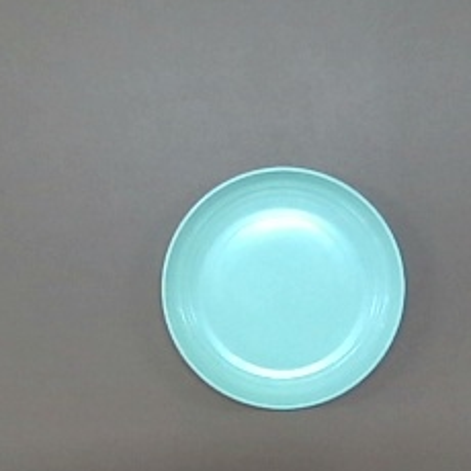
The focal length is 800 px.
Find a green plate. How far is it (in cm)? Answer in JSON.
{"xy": [283, 269], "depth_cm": 66.4}
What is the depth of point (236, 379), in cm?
66.4
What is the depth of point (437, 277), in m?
0.664
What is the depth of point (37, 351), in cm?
68.8
